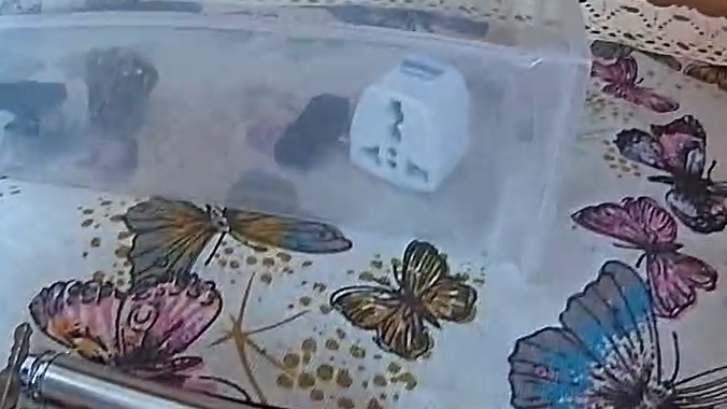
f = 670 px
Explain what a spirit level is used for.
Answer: A spirit level is used to check whether a surface is perfectly horizontal or vertical.
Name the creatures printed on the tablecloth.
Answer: Butterflies.
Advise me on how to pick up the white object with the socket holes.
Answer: Grip it gently by its sides.
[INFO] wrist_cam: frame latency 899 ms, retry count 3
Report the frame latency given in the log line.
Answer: 899 ms.
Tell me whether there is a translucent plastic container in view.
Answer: Yes, there is a translucent plastic container.
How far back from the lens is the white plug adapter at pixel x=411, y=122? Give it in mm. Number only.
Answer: 183
